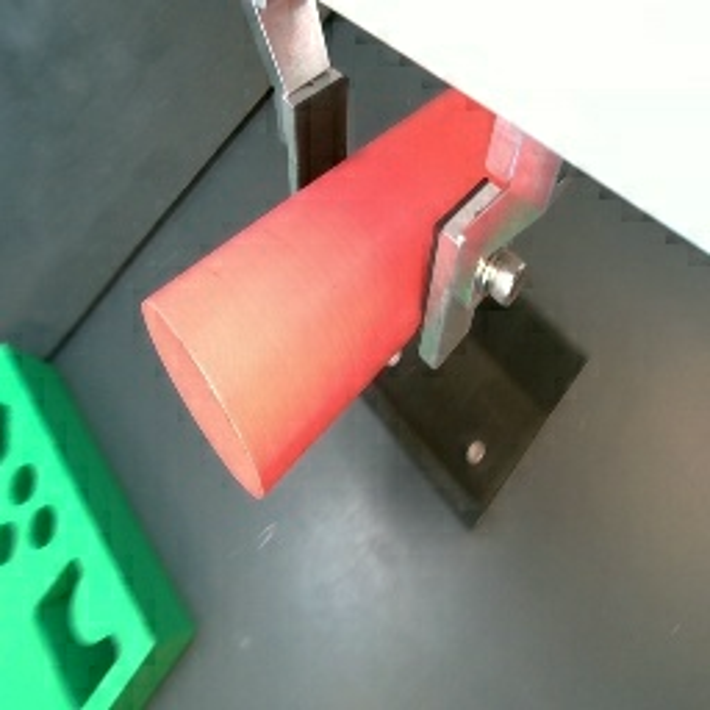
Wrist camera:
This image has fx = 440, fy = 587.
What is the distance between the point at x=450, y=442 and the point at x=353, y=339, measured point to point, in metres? 0.189
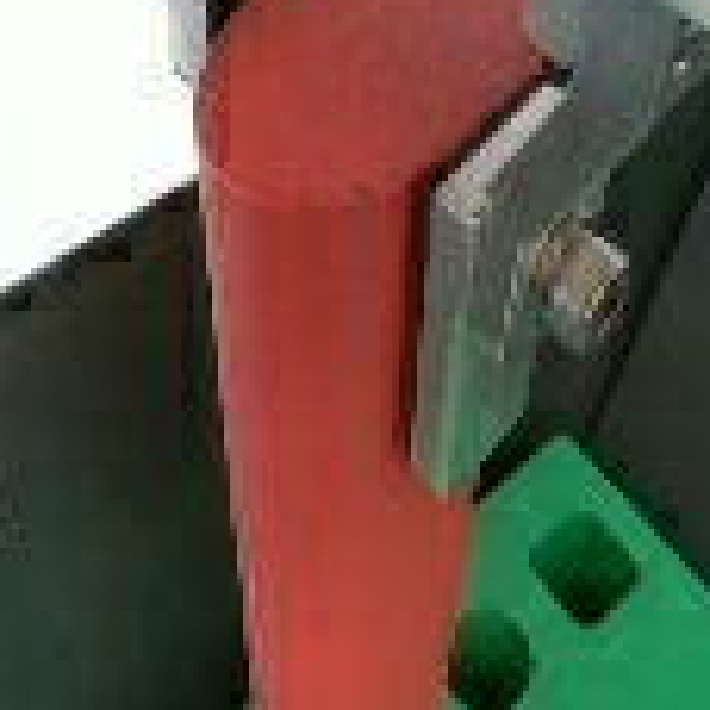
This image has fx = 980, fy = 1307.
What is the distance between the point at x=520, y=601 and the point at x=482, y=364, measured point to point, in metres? 0.160
